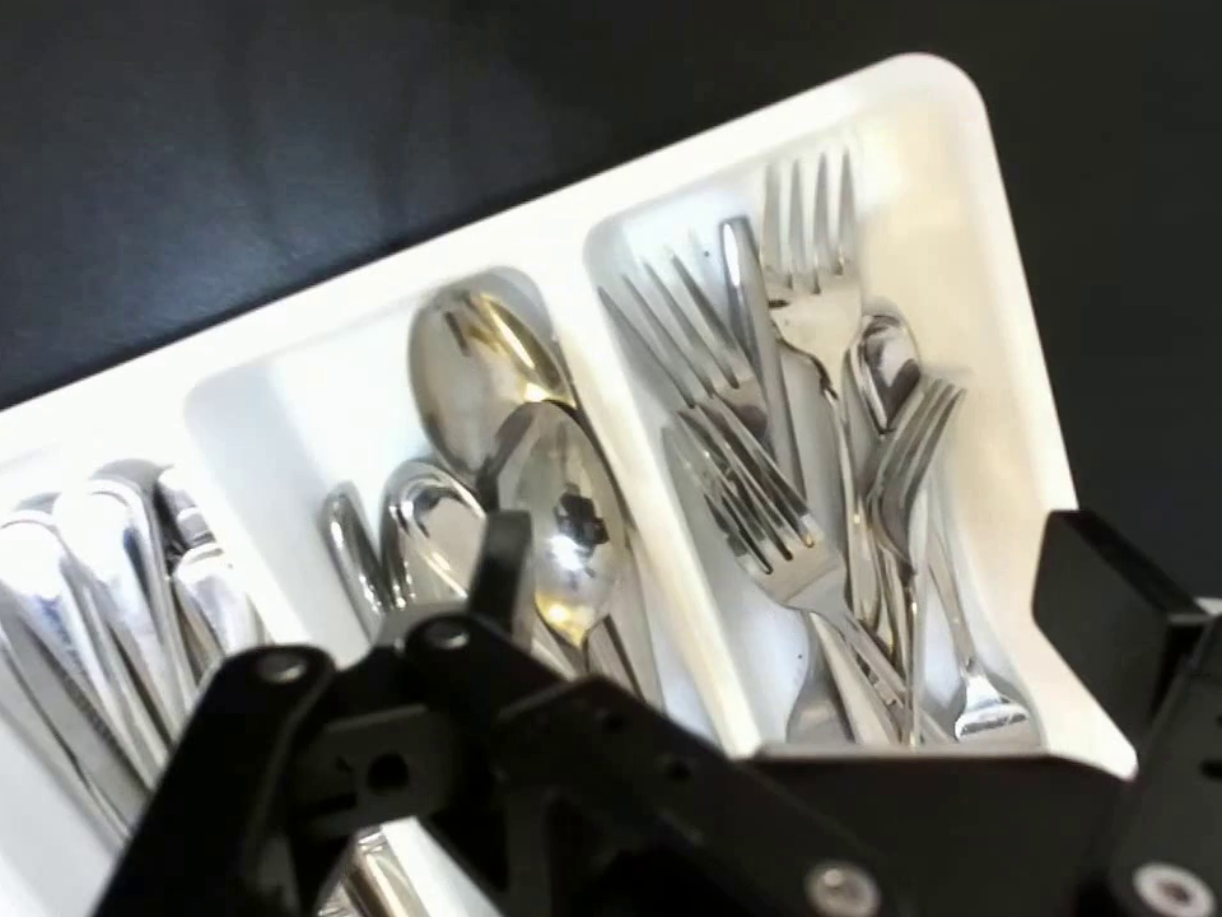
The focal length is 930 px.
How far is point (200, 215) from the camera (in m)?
0.236
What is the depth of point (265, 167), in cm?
23.5
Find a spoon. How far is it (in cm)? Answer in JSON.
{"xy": [485, 367], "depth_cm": 23.5}
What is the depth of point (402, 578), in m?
0.256
